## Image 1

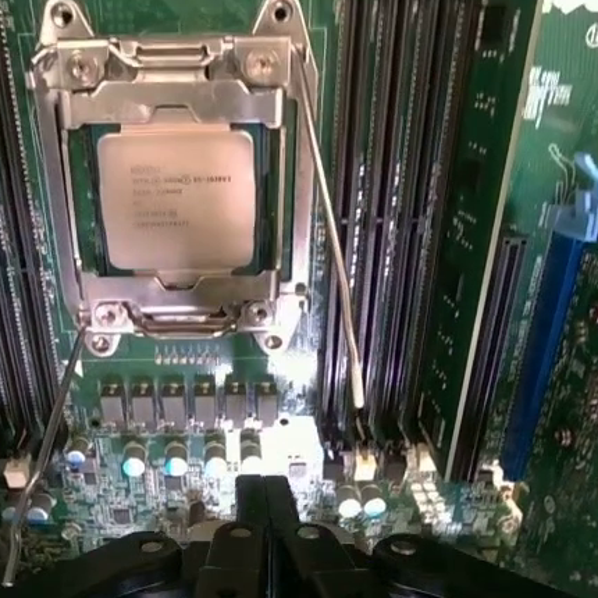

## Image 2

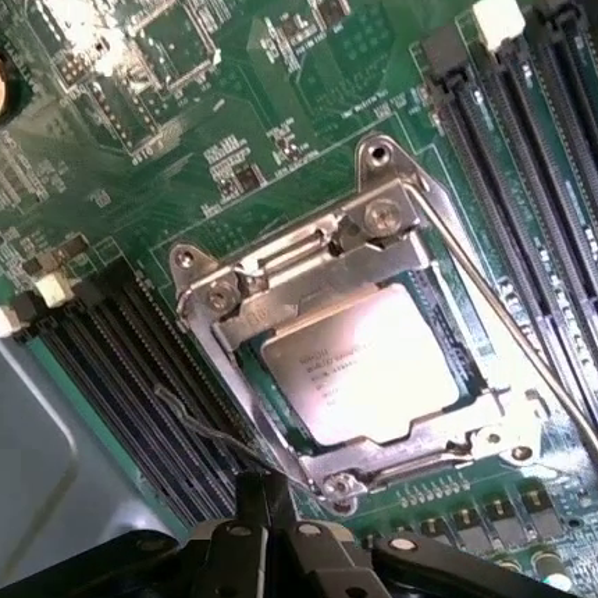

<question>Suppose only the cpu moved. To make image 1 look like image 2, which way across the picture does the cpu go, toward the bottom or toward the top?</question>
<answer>toward the bottom</answer>
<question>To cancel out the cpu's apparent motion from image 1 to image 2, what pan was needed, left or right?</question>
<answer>right</answer>
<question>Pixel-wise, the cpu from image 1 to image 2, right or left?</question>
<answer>right</answer>
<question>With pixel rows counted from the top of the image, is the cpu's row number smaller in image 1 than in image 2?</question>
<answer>yes</answer>
